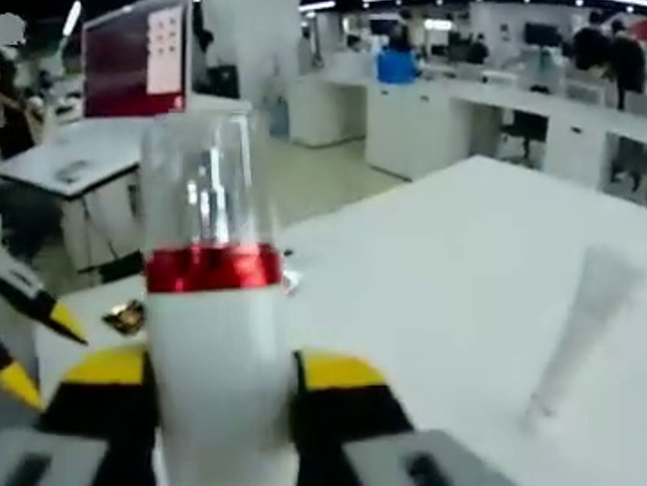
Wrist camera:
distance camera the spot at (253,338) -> About 9.1 cm from the camera.
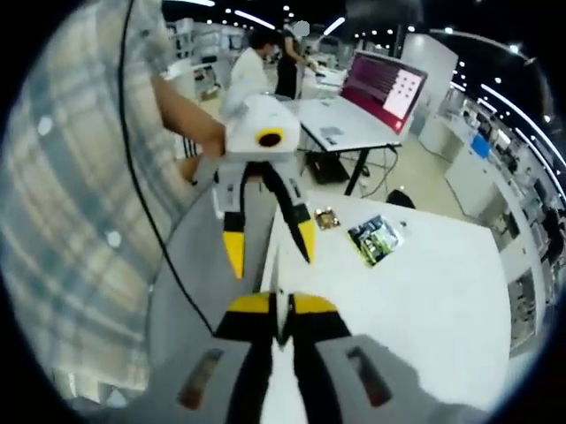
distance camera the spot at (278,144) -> About 17.5 cm from the camera.
